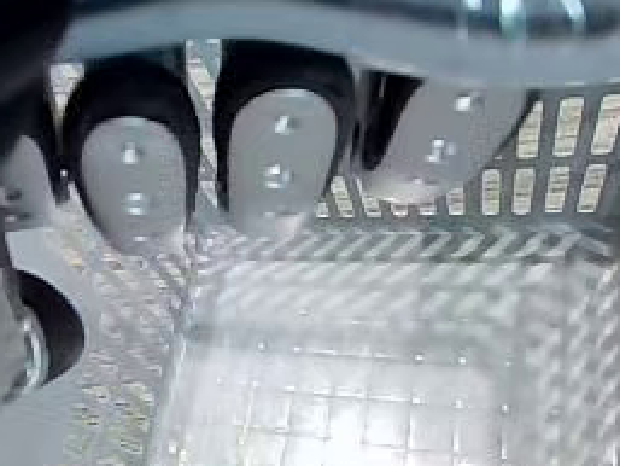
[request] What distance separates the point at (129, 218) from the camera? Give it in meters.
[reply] 0.101
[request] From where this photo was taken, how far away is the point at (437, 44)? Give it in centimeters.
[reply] 7.0
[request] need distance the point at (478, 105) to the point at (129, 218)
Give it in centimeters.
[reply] 4.7
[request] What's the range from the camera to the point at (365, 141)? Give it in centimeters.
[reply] 10.5
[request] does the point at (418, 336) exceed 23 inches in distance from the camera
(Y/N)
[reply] N
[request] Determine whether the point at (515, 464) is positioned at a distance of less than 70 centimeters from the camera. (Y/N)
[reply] Y
